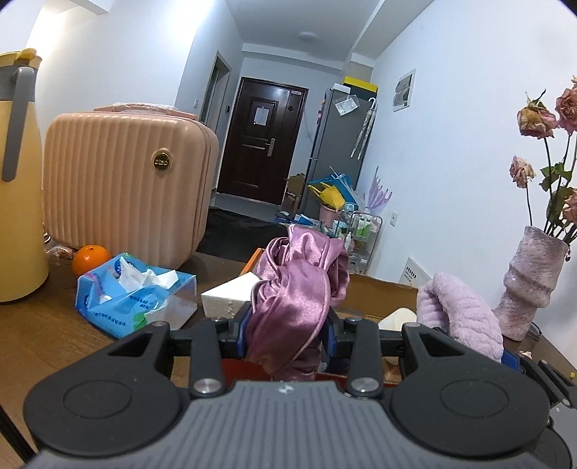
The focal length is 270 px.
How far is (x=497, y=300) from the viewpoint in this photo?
69.2 cm

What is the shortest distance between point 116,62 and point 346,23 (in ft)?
8.541

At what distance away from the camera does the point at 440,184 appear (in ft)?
4.002

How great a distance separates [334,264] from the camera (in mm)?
165

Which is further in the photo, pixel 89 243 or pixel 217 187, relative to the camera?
pixel 217 187

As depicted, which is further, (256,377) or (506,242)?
(506,242)

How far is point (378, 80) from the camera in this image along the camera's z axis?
8.617 ft

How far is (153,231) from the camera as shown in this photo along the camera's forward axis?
1.127 feet

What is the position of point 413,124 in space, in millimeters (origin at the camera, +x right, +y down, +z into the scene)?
(883, -813, 1613)

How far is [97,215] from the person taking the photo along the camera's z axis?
332 millimetres

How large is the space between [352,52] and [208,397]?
3.917m

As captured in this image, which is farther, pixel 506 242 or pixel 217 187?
pixel 217 187

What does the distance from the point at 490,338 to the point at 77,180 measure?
0.510 metres

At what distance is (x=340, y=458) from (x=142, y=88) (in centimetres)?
292.3

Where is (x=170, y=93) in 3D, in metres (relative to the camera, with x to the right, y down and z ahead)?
(-1.110, -1.399, 2.112)

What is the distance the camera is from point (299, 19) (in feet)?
8.251

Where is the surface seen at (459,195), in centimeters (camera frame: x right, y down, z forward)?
(78.4, -20.6, 103.7)

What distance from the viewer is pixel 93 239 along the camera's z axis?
1.129ft

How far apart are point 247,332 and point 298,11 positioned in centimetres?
348.0

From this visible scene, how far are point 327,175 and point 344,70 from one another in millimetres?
1966

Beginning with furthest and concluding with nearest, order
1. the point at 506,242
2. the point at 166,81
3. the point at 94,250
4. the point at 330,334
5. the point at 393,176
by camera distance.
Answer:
the point at 166,81, the point at 393,176, the point at 506,242, the point at 94,250, the point at 330,334

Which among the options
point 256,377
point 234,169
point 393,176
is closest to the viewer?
point 256,377

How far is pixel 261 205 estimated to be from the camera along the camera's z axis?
4491 millimetres
